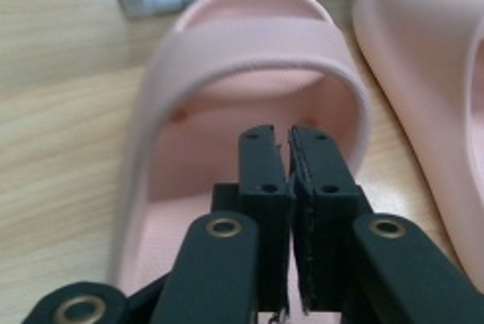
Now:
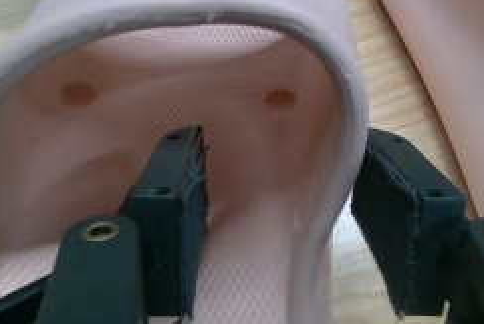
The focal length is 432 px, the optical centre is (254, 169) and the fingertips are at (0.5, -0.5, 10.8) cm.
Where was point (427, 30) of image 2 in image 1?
[401, 85]
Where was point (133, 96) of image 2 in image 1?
[213, 117]
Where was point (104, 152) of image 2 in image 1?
[193, 155]
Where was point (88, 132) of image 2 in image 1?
[183, 140]
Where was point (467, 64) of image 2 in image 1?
[427, 107]
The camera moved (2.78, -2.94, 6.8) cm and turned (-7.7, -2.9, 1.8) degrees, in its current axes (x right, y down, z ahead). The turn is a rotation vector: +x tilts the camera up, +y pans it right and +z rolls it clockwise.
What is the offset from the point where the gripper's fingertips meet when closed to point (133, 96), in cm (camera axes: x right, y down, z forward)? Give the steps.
In image 1: (213, 117)
Lens distortion: small
Without the rotation = (213, 117) rotated by (7.7, 2.9, -1.8) degrees = (232, 58)
Shift in x = 232 − 133 = 99 px
Pixels from centre = 232 − 254 = -22 px
Depth = (focal length × move right − pixels from centre × move ahead) ÷ shift = (432 × 2.78 − (-22) × 6.8) ÷ 99 = (1200.96 − (-149.6)) ÷ 99 = 1350.56 ÷ 99 = 13.6 cm
Right of the camera = (x − centre x) × depth ÷ focal length = (133 − 254) × 13.6 ÷ 432 = -3.8 cm
Down from the camera = (y − centre y) × depth ÷ focal length = (96 − 169) × 13.6 ÷ 432 = -2.3 cm
From the fingertips = (right, down, depth) − fingertips = (-3.8, -2.3, 13.6) − (0.5, -0.5, 10.8) = (-4.3, -1.8, 2.8) cm
Between the fingers? no
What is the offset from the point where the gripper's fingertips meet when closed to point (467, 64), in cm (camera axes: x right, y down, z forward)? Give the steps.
In image 1: (427, 107)
Lens distortion: small
Without the rotation = (427, 107) rotated by (7.7, 2.9, -1.8) degrees = (456, 38)
Shift in y = 38 − 64 = -26 px
Pixels from centre = 38 − 169 = -131 px
Depth = (focal length × move down − pixels from centre × move ahead) ÷ shift = (432 × (-2.94) − (-131) × 6.8) ÷ (-26) = (-1270.08 − (-890.8)) ÷ (-26) = -379.28 ÷ (-26) = 14.6 cm
Right of the camera = (x − centre x) × depth ÷ focal length = (467 − 254) × 14.6 ÷ 432 = 7.2 cm
Down from the camera = (y − centre y) × depth ÷ focal length = (64 − 169) × 14.6 ÷ 432 = -3.5 cm
From the fingertips = (right, down, depth) − fingertips = (7.2, -3.5, 14.6) − (0.5, -0.5, 10.8) = (6.7, -3.0, 3.8) cm
Between the fingers? no
